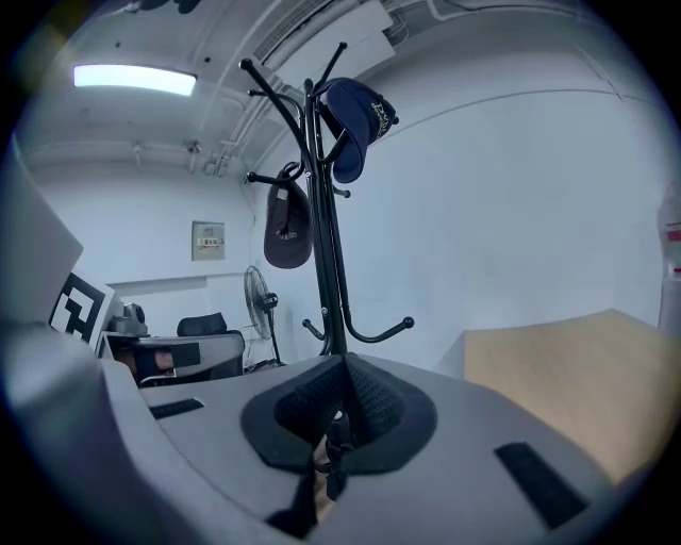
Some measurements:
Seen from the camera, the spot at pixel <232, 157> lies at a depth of 1882 mm.
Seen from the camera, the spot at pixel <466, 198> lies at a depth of 753 mm.
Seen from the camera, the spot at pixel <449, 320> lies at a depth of 855 mm.
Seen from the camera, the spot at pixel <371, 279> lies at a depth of 1182 mm.
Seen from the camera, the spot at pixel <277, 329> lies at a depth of 2226 mm.
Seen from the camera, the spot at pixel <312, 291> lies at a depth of 1648 mm.
